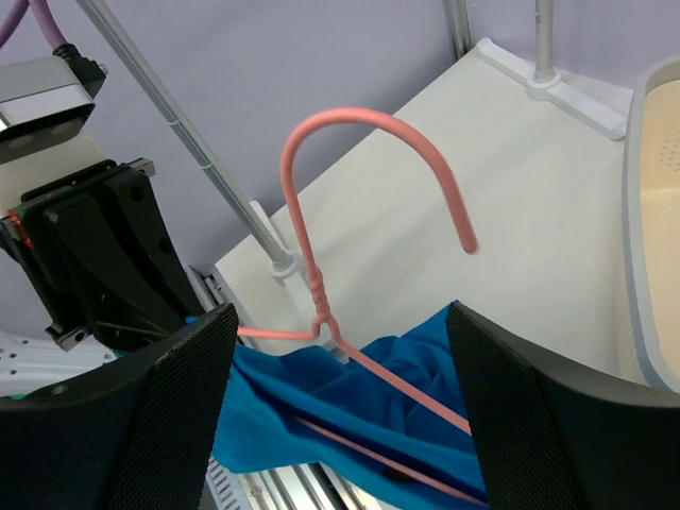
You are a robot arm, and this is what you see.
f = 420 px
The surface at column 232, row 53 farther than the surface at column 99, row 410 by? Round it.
about 57 cm
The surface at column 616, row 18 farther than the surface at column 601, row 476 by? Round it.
about 54 cm
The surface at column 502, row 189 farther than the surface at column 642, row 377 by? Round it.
about 31 cm
